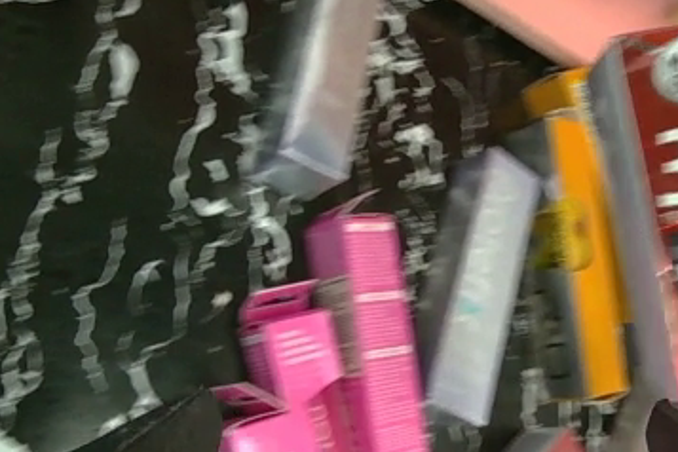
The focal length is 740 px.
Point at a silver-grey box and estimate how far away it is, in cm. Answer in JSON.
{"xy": [320, 82], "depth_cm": 37.9}
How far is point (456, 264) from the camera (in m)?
0.439
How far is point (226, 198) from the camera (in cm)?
38.7
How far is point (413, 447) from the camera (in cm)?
39.6
